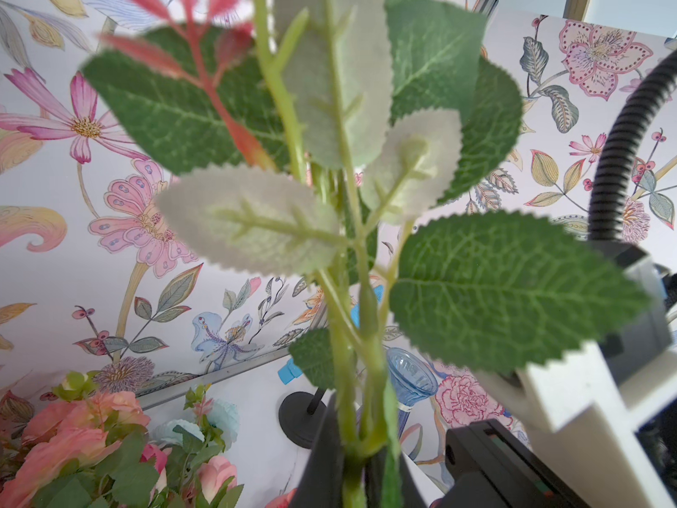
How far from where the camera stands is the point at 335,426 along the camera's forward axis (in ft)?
0.258

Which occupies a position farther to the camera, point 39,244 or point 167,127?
point 39,244

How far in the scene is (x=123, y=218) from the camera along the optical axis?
0.336m

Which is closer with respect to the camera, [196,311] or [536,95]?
[196,311]

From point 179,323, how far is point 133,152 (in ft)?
0.858

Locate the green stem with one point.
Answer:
(350, 422)

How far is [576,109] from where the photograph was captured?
21.80 inches

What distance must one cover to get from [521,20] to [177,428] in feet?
3.181

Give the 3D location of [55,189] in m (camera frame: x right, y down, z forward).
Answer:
(-0.263, -0.056, 0.283)

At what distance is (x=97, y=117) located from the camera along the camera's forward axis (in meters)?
0.276

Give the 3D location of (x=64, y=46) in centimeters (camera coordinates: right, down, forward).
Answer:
(-22.0, -15.7, 24.1)

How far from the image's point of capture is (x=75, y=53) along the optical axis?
247mm

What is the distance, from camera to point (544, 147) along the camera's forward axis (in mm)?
581

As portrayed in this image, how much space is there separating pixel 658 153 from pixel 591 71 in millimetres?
200

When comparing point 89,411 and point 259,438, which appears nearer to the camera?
point 89,411

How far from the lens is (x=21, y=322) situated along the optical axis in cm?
31.9

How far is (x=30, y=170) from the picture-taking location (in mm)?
264

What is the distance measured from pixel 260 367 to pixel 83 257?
1.334 feet
